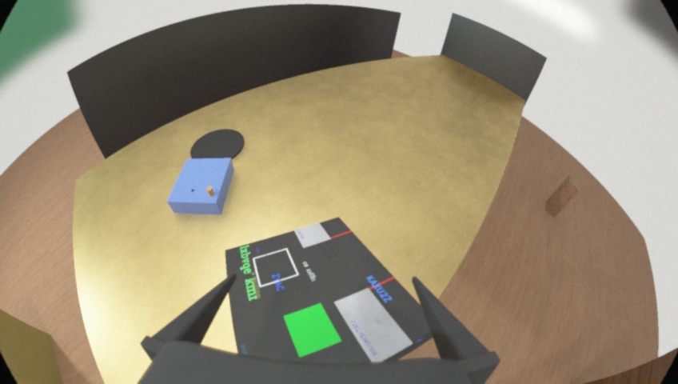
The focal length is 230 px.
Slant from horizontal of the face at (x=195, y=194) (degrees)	2
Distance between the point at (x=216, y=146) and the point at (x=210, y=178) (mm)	99
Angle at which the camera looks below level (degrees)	48
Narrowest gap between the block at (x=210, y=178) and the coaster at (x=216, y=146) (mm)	8
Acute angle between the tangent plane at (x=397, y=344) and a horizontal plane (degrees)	24
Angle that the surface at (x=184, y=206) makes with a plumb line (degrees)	2
